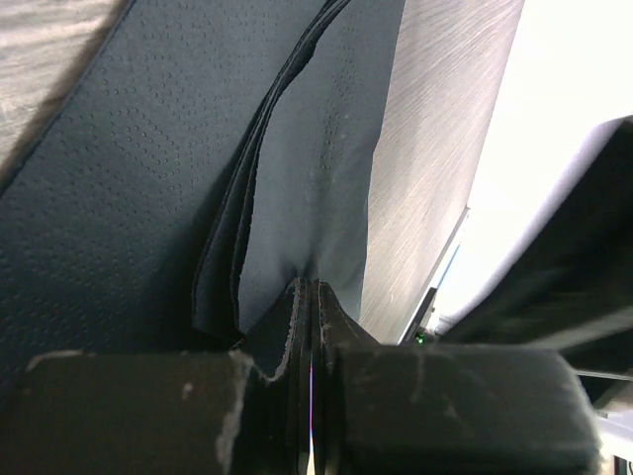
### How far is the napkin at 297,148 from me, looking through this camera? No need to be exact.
119 millimetres

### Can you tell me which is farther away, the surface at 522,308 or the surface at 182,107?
The surface at 522,308

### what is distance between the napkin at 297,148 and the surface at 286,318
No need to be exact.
51 millimetres

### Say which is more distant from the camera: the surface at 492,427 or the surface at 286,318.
The surface at 286,318

